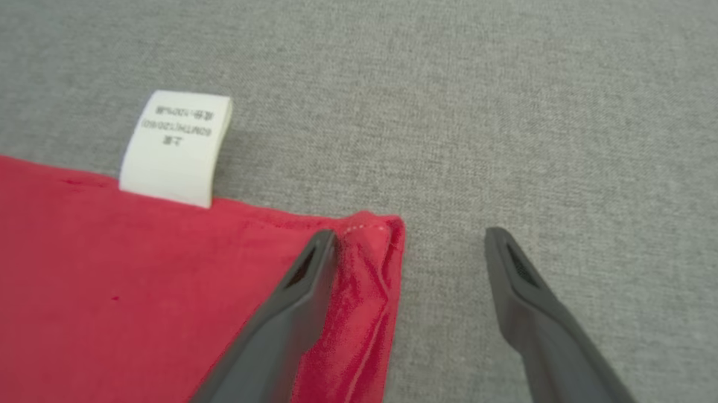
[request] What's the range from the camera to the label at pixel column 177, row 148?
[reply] 106 mm
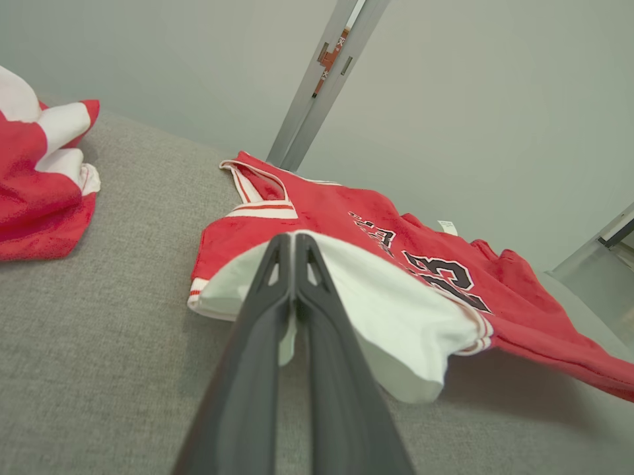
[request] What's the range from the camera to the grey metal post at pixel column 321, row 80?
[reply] 615 mm
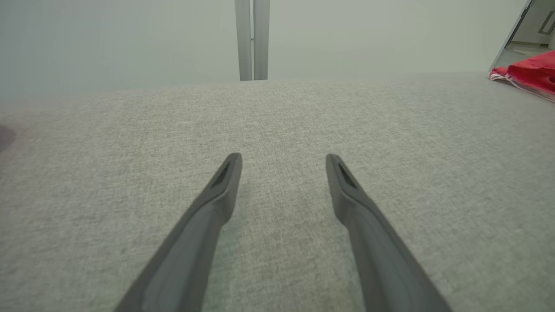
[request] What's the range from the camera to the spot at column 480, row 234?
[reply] 98 mm
